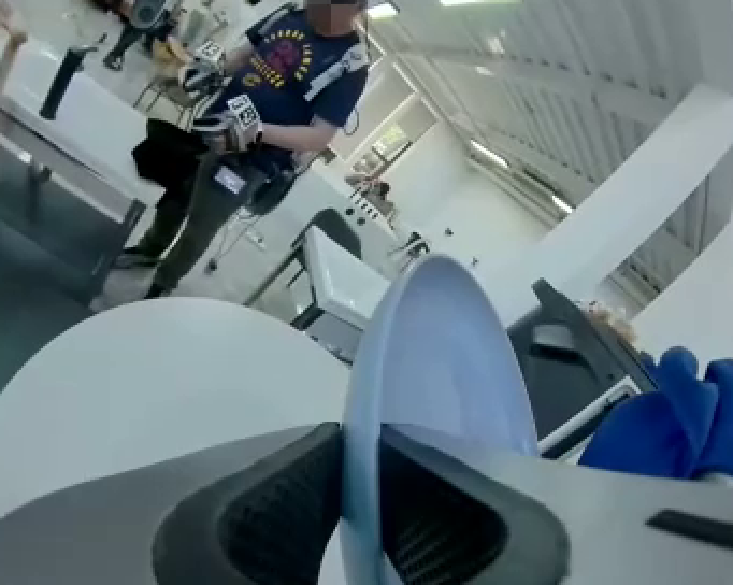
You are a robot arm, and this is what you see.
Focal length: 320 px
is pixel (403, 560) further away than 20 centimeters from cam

no

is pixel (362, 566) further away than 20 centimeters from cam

no

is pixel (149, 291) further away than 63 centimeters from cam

yes

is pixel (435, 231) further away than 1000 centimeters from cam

no

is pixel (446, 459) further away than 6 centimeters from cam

yes

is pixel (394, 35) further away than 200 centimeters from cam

yes

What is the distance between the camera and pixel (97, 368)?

about 21.6 centimeters

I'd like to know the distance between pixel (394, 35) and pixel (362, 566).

about 583.9 centimeters

